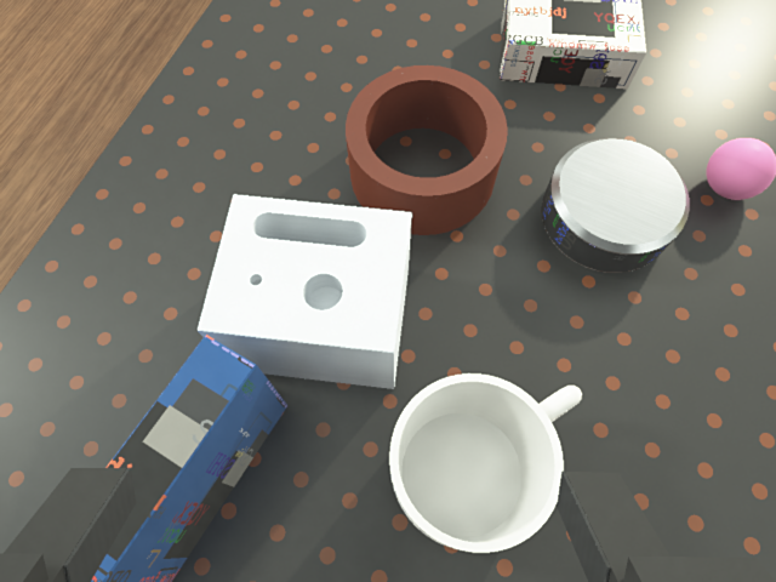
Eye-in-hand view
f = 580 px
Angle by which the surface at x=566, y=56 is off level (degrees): 90 deg
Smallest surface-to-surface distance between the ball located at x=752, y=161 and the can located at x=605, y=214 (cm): 2.8 centimeters
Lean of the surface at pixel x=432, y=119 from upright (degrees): 0 deg
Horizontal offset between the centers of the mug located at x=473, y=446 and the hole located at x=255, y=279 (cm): 13.9 centimeters
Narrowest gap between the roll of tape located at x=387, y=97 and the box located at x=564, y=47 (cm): 5.1 centimeters
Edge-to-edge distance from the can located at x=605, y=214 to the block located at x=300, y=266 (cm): 9.5 centimeters
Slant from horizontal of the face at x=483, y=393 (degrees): 89 deg
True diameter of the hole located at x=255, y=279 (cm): 0.7 centimeters
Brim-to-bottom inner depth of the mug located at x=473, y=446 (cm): 6.2 centimeters
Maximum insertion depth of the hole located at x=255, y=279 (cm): 0.7 centimeters
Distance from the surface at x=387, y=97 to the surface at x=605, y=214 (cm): 15.7 centimeters
